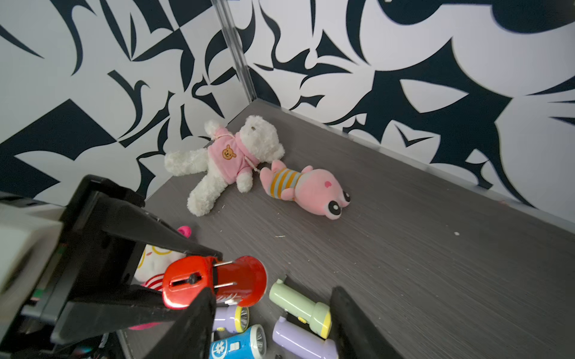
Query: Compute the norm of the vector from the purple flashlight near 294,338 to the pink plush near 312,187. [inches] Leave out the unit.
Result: 10.1
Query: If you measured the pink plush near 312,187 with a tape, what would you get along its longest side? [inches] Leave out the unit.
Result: 8.4
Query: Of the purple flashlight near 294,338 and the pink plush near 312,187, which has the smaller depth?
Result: purple flashlight
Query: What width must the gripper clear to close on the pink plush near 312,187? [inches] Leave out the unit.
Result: 3.3
